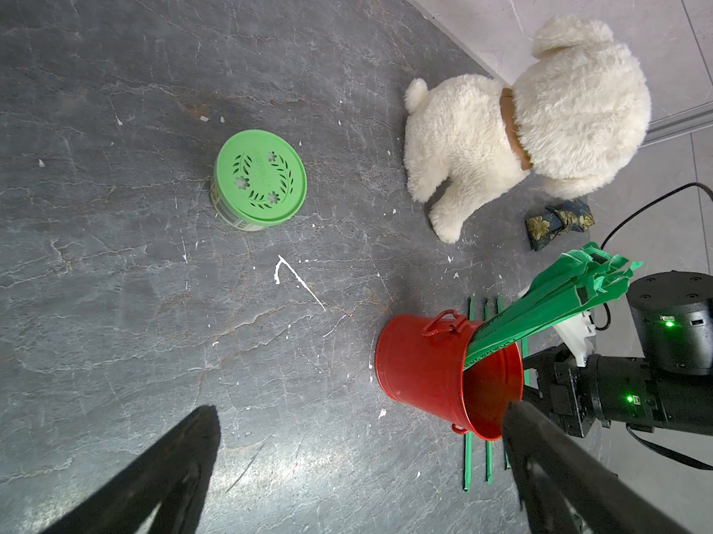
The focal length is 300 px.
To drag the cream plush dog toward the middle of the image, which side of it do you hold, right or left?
Left.
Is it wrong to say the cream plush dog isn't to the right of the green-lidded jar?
Yes.
